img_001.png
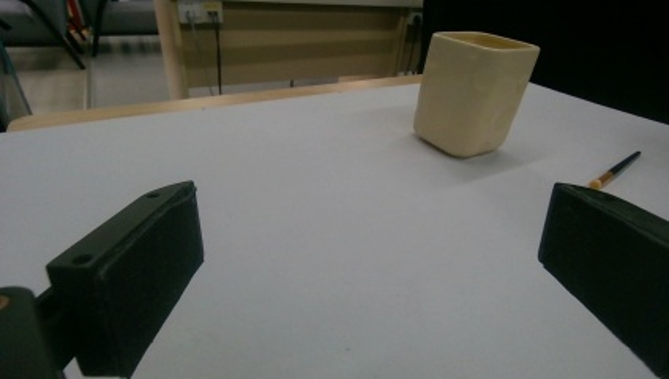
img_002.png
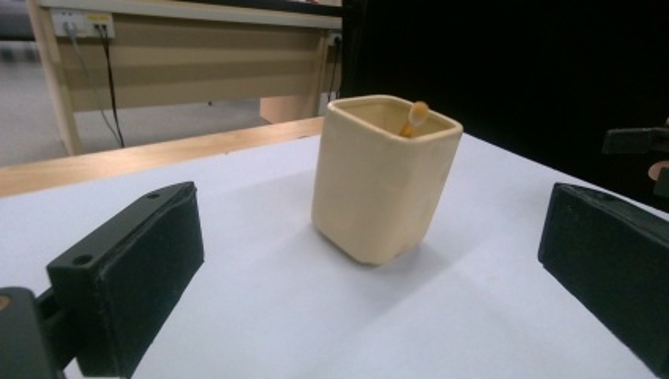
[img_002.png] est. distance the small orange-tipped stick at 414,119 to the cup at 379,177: 0.07 m.
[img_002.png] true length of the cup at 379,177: 0.14 m.
